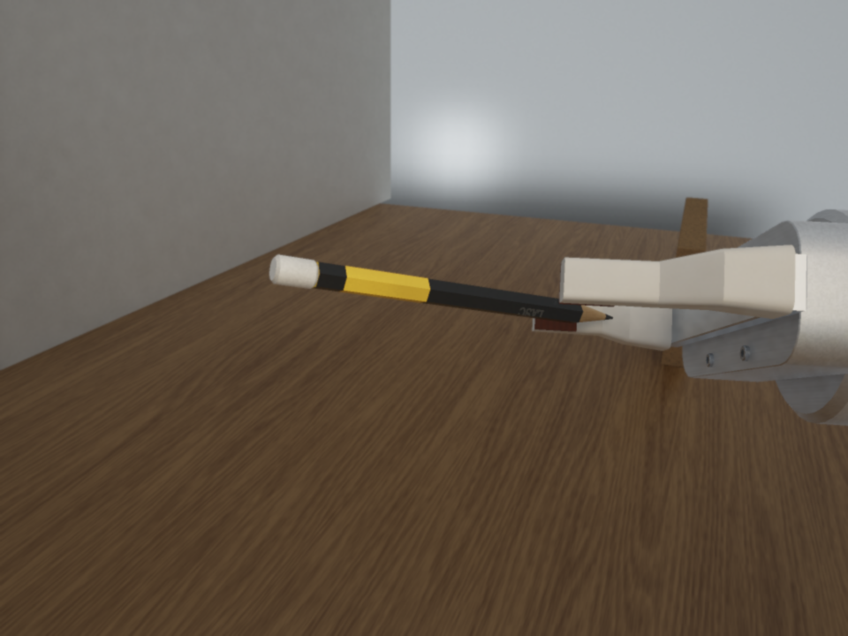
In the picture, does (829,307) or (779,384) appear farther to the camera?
(779,384)

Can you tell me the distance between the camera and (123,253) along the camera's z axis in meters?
2.95

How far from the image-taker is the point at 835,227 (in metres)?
0.21

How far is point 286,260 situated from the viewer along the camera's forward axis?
23.4 cm

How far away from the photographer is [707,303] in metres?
0.20

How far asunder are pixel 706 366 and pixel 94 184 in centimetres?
285.2

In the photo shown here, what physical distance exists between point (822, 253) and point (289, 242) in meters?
3.94

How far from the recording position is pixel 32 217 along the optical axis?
2.54 m

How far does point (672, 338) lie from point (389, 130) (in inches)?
189.48

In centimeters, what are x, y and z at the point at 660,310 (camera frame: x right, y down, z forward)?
(9.6, -0.3, 30.9)

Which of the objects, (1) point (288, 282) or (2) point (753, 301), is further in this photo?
(1) point (288, 282)

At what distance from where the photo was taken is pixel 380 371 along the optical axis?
2.56 m

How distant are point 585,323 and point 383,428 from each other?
193.1 cm

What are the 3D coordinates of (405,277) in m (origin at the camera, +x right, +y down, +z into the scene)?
(-0.006, -0.013, 0.253)

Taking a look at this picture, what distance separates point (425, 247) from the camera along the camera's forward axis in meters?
3.99

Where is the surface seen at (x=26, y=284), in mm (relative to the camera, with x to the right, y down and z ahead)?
(-1336, -111, 2566)

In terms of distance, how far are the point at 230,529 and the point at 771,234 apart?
5.560 ft

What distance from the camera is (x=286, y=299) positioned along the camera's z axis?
3207 millimetres

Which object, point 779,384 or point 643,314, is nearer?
point 779,384

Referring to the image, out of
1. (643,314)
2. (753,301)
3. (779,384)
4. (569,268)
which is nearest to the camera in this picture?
(753,301)

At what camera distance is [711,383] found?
2.51m

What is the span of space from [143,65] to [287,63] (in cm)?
100.2

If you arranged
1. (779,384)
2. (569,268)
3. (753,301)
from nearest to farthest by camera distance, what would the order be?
1. (753,301)
2. (569,268)
3. (779,384)
